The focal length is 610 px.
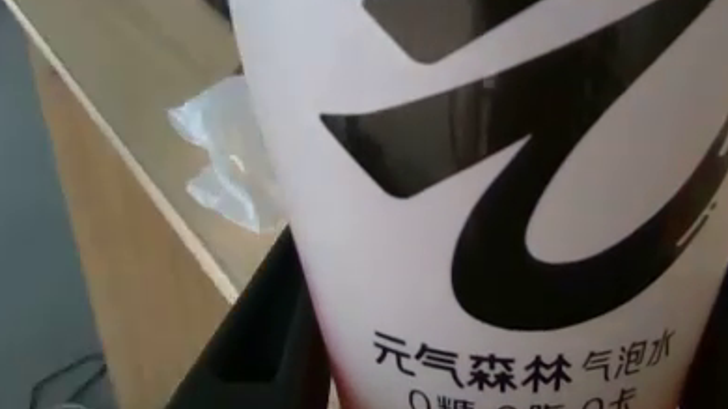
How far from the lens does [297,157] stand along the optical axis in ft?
0.230

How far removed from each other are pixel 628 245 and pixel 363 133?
0.031m

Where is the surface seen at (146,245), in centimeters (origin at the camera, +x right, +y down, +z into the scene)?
(-38.4, 7.6, 117.1)

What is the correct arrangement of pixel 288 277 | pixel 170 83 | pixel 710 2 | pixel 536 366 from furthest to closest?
pixel 170 83 > pixel 288 277 > pixel 536 366 > pixel 710 2

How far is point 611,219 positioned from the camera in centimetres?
6.1

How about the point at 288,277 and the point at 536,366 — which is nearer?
the point at 536,366

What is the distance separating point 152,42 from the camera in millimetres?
778

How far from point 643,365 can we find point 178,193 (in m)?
0.453

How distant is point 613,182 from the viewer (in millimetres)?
59

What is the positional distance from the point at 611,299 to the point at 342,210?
0.032m

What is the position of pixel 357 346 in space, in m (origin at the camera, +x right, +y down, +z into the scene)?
(0.000, 0.019, 0.082)

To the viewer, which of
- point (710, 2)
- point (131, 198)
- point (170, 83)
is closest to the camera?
point (710, 2)

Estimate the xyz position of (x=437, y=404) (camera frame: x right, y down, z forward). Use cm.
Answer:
(1.0, 2.6, 7.9)

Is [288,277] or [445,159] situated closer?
[445,159]

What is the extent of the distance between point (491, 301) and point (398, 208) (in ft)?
0.050

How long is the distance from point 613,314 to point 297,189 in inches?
1.56

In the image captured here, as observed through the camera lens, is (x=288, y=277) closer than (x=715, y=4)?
No

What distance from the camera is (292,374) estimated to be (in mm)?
82

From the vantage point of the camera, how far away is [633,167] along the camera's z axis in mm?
58

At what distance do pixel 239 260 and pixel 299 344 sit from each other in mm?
344

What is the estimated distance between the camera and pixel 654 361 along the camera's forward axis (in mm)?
74

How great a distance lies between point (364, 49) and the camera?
58 millimetres

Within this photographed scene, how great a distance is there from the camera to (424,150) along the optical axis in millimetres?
61
